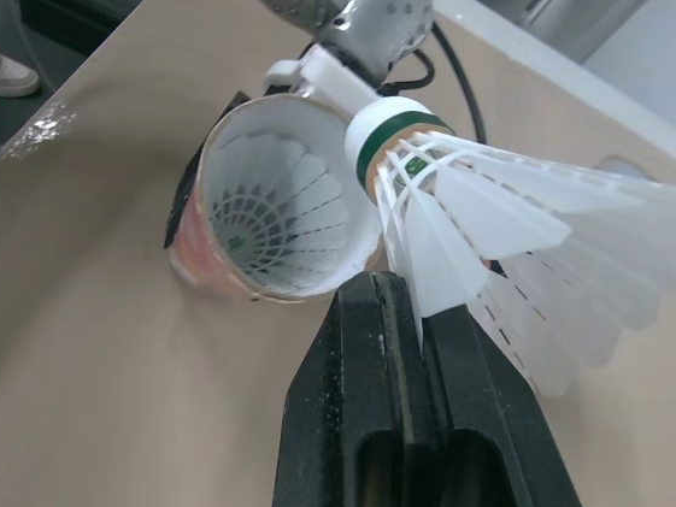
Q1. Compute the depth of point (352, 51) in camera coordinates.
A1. about 22.9 centimetres

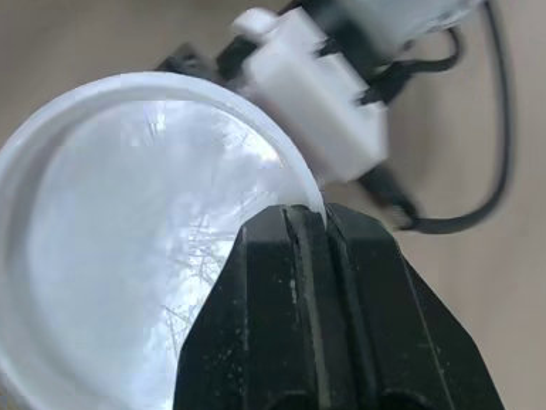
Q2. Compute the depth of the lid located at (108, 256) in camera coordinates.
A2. about 10.7 centimetres

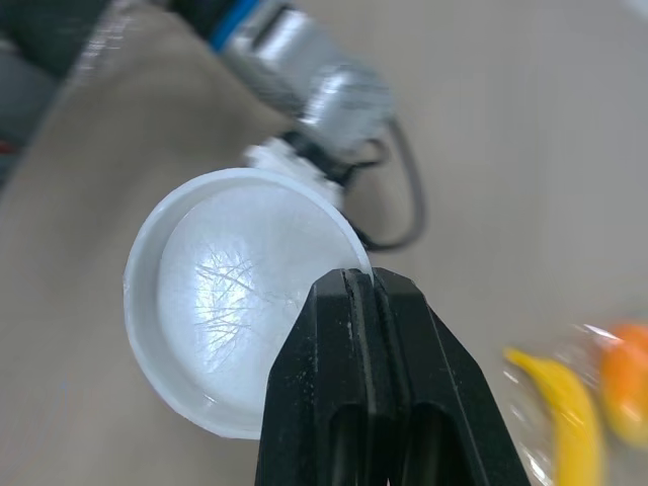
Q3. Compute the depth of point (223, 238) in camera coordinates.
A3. about 11.2 centimetres

